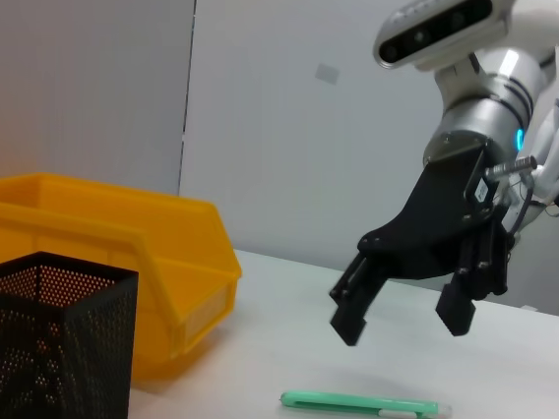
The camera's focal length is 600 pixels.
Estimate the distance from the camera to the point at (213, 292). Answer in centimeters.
About 49.4 cm from the camera.

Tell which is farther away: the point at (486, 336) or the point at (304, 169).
The more distant is the point at (304, 169).

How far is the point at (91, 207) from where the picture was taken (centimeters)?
The camera is 56.9 cm from the point at (91, 207).

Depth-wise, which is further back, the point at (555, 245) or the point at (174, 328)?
Probably the point at (555, 245).

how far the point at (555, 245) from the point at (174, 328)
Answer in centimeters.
The distance is about 237.9 cm.

